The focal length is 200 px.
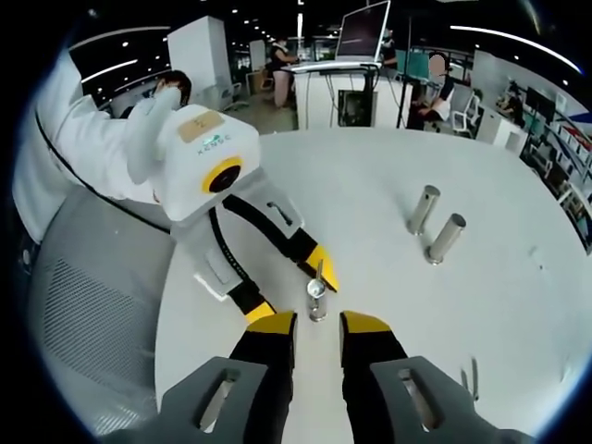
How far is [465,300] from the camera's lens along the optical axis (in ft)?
0.515

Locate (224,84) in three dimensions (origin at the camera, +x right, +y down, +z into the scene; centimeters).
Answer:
(-180.1, -306.7, 311.6)

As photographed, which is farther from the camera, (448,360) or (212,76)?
(212,76)

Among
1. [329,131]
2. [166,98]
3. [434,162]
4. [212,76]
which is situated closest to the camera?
[166,98]

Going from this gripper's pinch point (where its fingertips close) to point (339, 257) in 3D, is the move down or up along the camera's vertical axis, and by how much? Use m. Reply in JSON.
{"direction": "up", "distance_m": 0.029}

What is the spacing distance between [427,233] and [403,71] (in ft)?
5.626

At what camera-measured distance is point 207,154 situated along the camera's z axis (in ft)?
0.258

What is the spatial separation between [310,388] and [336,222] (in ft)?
0.613

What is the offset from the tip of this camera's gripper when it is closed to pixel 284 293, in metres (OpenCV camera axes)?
(-0.027, 0.004, 0.060)

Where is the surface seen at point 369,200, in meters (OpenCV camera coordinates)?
(0.087, -0.038, 0.268)

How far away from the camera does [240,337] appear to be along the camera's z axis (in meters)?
0.156

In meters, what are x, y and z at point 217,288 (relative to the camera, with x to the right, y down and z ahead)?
(-0.066, 0.045, 0.129)

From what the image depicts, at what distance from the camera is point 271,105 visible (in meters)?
3.398

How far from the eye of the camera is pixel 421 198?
193mm

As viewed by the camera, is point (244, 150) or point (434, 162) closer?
point (244, 150)

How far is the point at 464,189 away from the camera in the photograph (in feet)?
0.930

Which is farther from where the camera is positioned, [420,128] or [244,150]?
[420,128]

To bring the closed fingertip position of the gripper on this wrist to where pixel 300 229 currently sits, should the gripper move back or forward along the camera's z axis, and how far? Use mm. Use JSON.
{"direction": "forward", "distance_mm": 44}

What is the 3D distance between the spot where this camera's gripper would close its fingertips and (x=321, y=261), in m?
0.054

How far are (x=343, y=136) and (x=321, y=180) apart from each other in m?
0.189

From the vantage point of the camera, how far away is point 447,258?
0.643ft

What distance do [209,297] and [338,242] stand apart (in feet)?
0.513

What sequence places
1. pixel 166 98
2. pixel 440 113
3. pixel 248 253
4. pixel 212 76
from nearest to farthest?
pixel 166 98
pixel 248 253
pixel 440 113
pixel 212 76

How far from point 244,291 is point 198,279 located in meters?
0.101

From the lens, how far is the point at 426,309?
0.160m

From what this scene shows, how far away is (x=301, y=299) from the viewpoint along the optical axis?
7.12 inches

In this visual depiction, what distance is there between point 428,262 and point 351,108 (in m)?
2.614
